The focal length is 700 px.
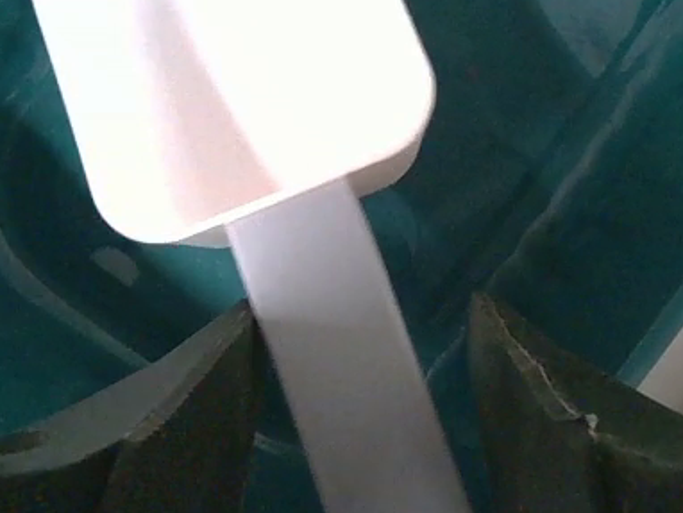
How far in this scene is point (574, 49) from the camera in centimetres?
18.2

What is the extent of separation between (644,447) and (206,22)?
10.1 centimetres

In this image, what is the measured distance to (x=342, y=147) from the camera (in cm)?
12.7

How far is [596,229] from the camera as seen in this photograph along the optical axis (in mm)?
178

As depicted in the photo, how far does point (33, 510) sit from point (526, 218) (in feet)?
0.519

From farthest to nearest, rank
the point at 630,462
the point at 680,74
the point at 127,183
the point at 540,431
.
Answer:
the point at 680,74 → the point at 127,183 → the point at 540,431 → the point at 630,462

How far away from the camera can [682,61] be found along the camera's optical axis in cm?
18.0

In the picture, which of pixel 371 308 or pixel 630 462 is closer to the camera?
pixel 630 462

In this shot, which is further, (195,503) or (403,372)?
(403,372)

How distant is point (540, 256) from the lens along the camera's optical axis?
18.8 cm

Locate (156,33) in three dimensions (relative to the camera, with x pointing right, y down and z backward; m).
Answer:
(-0.033, -0.040, -0.127)

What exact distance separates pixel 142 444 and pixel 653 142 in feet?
0.498

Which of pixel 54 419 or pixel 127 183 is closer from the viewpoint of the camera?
pixel 54 419

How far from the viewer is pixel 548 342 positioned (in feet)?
0.368

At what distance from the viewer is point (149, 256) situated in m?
0.186

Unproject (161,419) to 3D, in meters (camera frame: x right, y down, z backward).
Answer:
(-0.021, 0.019, -0.084)

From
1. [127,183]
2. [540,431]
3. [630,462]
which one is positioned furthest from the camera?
[127,183]

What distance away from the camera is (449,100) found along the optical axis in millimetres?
183

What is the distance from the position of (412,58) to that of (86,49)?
0.058m

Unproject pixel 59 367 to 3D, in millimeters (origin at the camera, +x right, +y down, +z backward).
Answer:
(-68, 27, -174)

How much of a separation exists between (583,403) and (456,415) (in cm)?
9.9

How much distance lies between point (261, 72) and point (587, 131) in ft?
0.325

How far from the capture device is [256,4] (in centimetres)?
12.7
